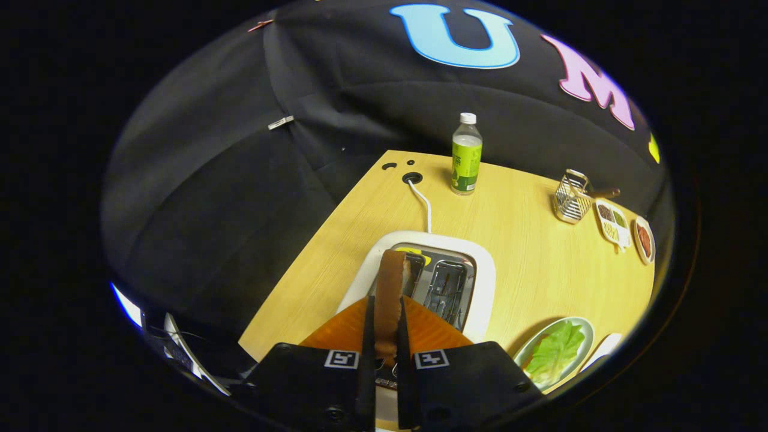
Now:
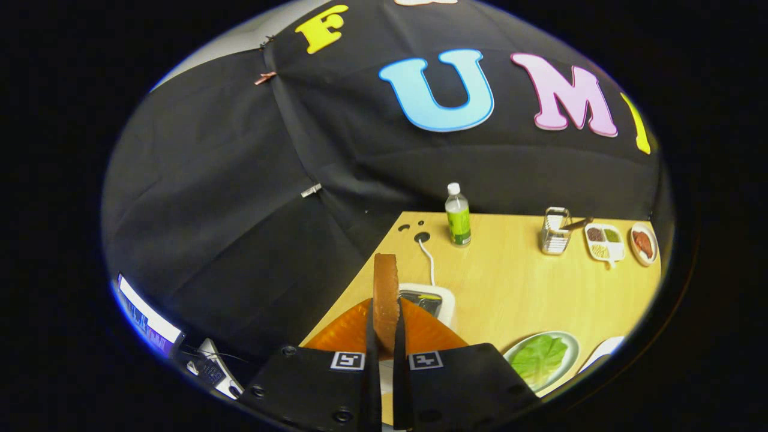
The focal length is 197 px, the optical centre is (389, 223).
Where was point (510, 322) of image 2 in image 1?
[527, 296]
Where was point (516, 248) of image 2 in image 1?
[528, 206]
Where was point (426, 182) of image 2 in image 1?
[422, 118]
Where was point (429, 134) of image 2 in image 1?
[438, 66]
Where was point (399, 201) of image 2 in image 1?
[386, 138]
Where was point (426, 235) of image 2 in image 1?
[417, 176]
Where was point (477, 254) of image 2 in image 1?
[482, 207]
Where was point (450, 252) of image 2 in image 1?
[449, 199]
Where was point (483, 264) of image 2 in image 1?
[491, 218]
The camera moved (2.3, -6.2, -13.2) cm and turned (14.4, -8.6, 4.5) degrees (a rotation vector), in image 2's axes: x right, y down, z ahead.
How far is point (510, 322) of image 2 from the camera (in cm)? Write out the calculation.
Same point in image 1: (527, 296)
Lens distortion: too large to triangulate
Depth ~ 30.2 cm
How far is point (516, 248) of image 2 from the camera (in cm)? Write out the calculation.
Same point in image 1: (528, 206)
Lens distortion: too large to triangulate
Depth ~ 45.9 cm
